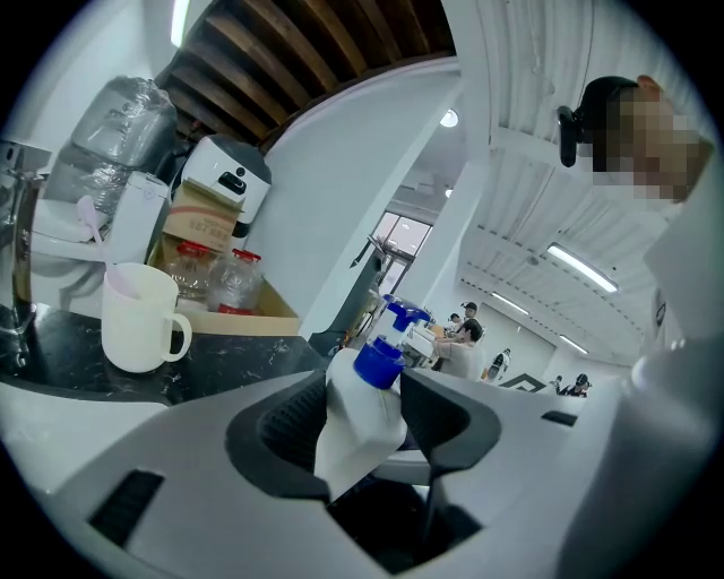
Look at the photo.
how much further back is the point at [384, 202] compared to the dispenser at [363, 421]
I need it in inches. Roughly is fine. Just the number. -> 25
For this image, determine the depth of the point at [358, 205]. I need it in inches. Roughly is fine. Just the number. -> 27
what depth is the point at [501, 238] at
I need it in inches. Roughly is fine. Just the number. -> 94
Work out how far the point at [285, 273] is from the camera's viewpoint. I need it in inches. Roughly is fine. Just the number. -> 32
